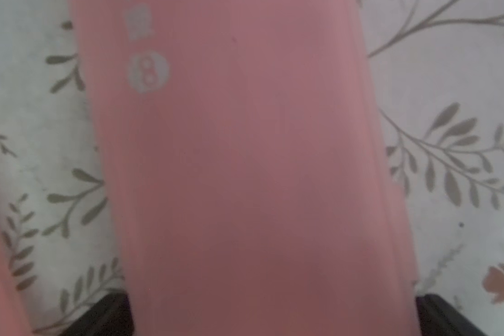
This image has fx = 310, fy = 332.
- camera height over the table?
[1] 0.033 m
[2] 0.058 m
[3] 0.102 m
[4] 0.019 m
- 3
